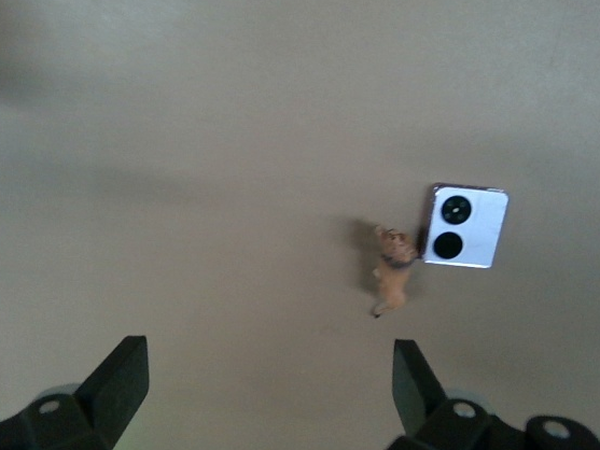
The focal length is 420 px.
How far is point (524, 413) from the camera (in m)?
0.516
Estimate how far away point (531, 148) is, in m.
0.418
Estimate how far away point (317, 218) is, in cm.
44.9
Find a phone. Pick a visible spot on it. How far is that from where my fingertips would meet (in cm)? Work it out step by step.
Where the fingertips would meet: pixel (271, 363), depth ~ 16.4 cm
Phone: pixel (464, 222), depth ~ 42.8 cm
Ahead = object depth - fingertip depth = 42.8 - 16.4 = 26.4 cm
Right of the fingertips ~ 18.2 cm
Down from the fingertips ~ -4.5 cm
Distance = sqrt(ahead**2 + right**2 + down**2) = sqrt(26.4**2 + 18.2**2 + (-4.5)**2) = 32.4 cm
